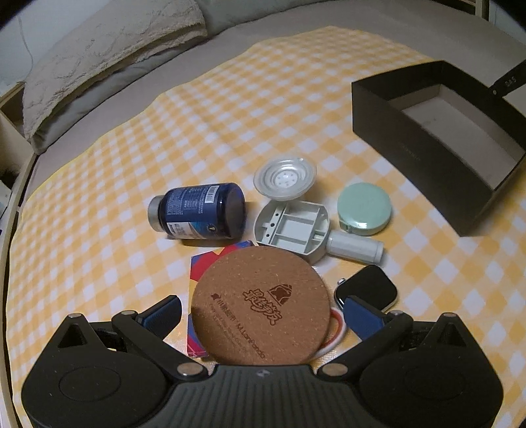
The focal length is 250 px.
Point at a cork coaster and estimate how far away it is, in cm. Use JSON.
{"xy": [260, 304], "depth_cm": 16.5}
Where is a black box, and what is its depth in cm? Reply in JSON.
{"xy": [446, 129], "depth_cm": 23.0}
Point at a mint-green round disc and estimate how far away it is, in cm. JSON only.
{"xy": [364, 204], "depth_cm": 20.5}
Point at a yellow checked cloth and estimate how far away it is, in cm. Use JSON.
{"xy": [86, 252], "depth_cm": 27.4}
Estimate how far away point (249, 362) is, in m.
0.14
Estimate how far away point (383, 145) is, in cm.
22.3
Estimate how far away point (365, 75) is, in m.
0.32
